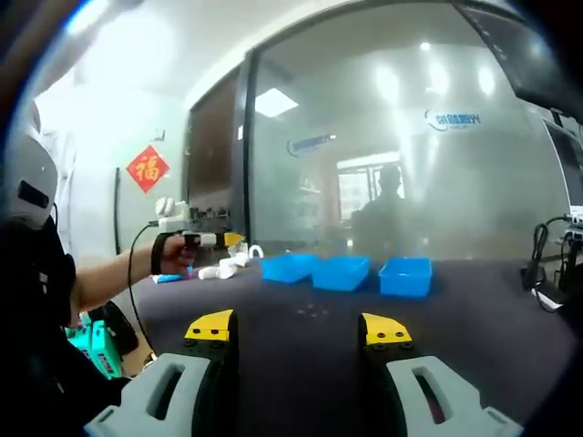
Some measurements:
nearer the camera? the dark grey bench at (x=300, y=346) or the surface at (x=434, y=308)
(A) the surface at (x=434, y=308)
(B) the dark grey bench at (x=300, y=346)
(B)
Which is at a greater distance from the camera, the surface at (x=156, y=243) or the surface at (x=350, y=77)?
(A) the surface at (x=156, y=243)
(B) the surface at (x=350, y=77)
(B)
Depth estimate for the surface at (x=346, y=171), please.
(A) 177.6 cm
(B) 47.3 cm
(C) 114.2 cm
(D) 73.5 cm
(D)
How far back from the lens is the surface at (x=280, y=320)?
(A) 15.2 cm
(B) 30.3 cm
(B)
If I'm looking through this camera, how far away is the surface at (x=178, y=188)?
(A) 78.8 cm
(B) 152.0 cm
(B)
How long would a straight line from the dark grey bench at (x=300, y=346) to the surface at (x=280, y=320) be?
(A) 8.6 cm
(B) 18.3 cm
(A)
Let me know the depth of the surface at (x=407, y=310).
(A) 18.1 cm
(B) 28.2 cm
(B)
